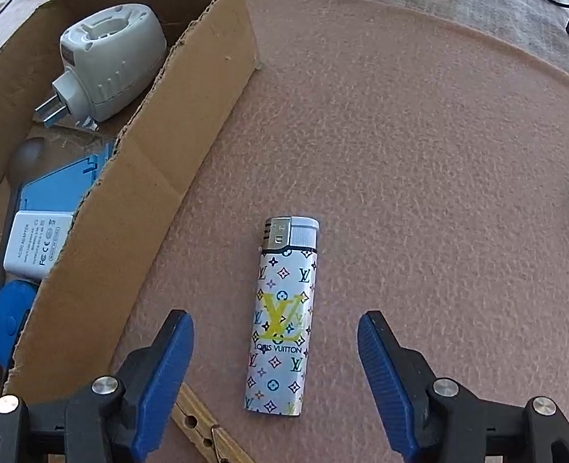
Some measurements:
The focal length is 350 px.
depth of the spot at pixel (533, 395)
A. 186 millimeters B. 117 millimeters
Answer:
B. 117 millimeters
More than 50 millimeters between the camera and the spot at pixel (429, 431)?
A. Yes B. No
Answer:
A. Yes
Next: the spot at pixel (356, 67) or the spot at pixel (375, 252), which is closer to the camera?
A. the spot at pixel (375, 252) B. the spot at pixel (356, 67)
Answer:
A. the spot at pixel (375, 252)
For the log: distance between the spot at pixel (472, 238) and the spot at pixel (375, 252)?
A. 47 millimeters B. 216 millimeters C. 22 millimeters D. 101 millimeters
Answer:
A. 47 millimeters
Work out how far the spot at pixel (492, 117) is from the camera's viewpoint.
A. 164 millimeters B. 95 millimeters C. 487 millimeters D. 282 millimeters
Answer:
A. 164 millimeters
